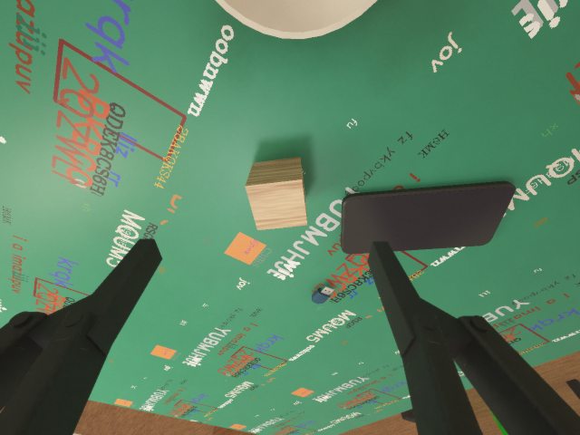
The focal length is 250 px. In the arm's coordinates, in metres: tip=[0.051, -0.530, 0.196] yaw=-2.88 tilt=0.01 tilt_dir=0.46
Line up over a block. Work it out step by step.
Block: pixel (277, 194)
Spot straight below the gripper: (278, 152)
Error right in the picture ≈ 0.002 m
Error up in the picture ≈ -0.016 m
Picture right, in the arm's axes = (cos(yaw), sin(yaw)) = (cos(-2.88), sin(-2.88)) = (-0.966, -0.259)
Picture up, in the arm's axes = (-sin(yaw), cos(yaw)) = (0.259, -0.966)
Move = error right × picture right + error up × picture up = 0.002 × (-0.966, -0.259) + (-0.016) × (0.259, -0.966) = (-0.006, 0.015) m
Target = tip + move = (0.051, -0.530) + (-0.006, 0.015) = (0.045, -0.515) m
Length of the move = √((-0.006)² + 0.015²) = 0.016 m
Already lined up (within 0.02 m)? 0.016 < 0.02, so yes
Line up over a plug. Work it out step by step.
Plug: pixel (322, 294)
Spot straight below the gripper: (278, 152)
Error right in the picture ≈ 0.050 m
Error up in the picture ≈ -0.172 m
Picture right, in the arm's axes = (cos(yaw), sin(yaw)) = (cos(-2.88), sin(-2.88)) = (-0.966, -0.259)
Picture up, in the arm's axes = (-sin(yaw), cos(yaw)) = (0.259, -0.966)
Move = error right × picture right + error up × picture up = 0.050 × (-0.966, -0.259) + (-0.172) × (0.259, -0.966) = (-0.093, 0.153) m
Target = tip + move = (0.051, -0.530) + (-0.093, 0.153) = (-0.042, -0.377) m
Length of the move = √((-0.093)² + 0.153²) = 0.179 m
Already lined up (within 0.02 m)? 0.179 ≥ 0.02, so no
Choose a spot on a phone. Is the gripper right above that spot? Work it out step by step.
Phone: pixel (424, 217)
Spot straight below the gripper: (278, 152)
Error right in the picture ≈ 0.135 m
Error up in the picture ≈ -0.057 m
Picture right, in the arm's axes = (cos(yaw), sin(yaw)) = (cos(-2.88), sin(-2.88)) = (-0.966, -0.259)
Picture up, in the arm's axes = (-sin(yaw), cos(yaw)) = (0.259, -0.966)
Move = error right × picture right + error up × picture up = 0.135 × (-0.966, -0.259) + (-0.057) × (0.259, -0.966) = (-0.145, 0.020) m
Target = tip + move = (0.051, -0.530) + (-0.145, 0.020) = (-0.094, -0.510) m
Length of the move = √((-0.145)² + 0.020²) = 0.146 m
Lined up (within 0.02 m)? 0.146 ≥ 0.02, so no
